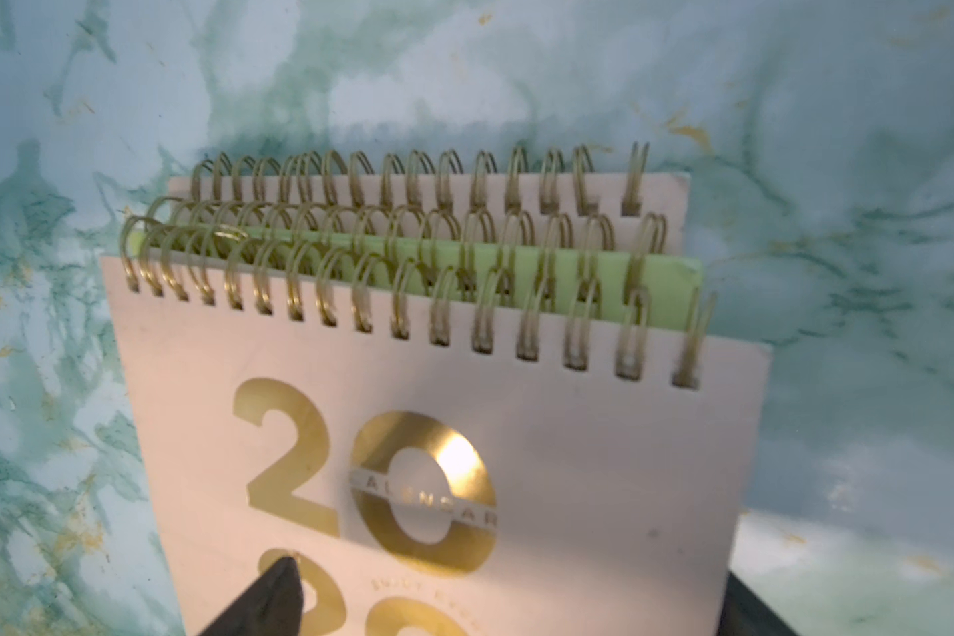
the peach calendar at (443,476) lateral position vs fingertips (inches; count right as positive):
-0.3
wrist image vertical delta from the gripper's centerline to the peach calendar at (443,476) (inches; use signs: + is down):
-0.9
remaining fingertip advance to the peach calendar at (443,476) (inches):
0.2
